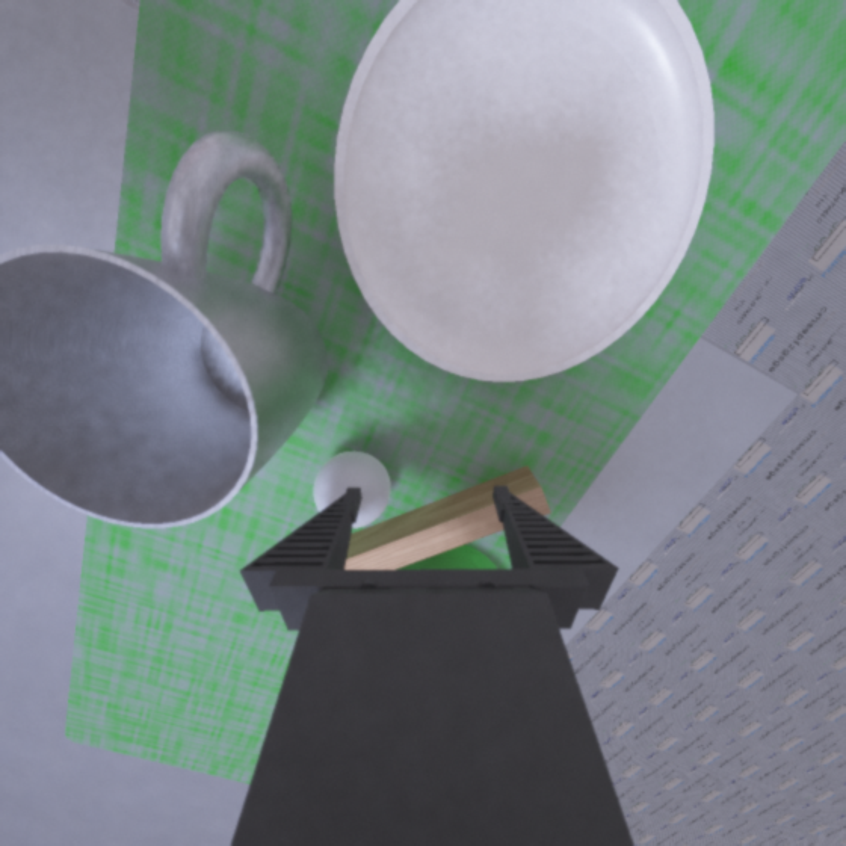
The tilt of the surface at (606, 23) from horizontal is 23 degrees.
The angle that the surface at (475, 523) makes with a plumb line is 90 degrees.
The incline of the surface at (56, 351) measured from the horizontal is 89 degrees.
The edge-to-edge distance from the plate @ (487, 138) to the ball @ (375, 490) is 57 mm.
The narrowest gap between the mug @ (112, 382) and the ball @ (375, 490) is 24 mm.
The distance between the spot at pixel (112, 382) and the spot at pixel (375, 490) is 112 mm.
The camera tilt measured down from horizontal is 70 degrees.
